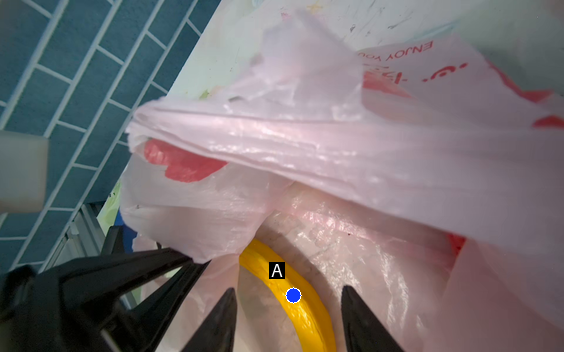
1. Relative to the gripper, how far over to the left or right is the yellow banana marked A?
right by 0.3in
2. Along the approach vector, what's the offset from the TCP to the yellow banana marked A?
approximately 2.0in
